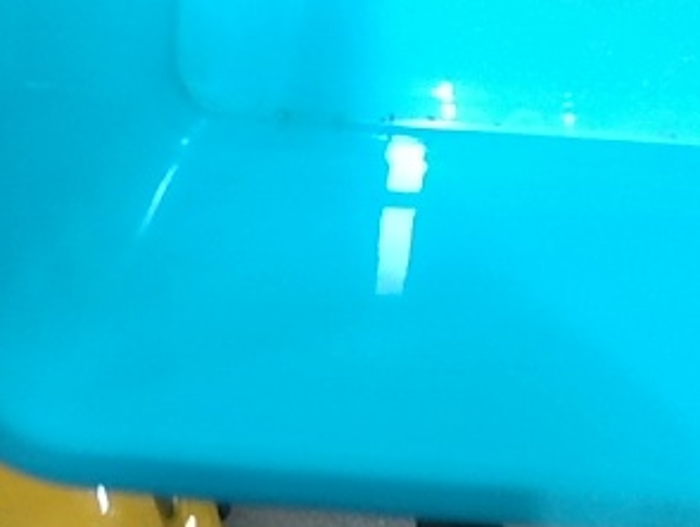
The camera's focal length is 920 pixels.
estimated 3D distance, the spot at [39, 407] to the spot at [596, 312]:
6 centimeters
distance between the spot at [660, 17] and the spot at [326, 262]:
9 centimeters
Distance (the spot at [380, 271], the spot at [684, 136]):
8 centimeters
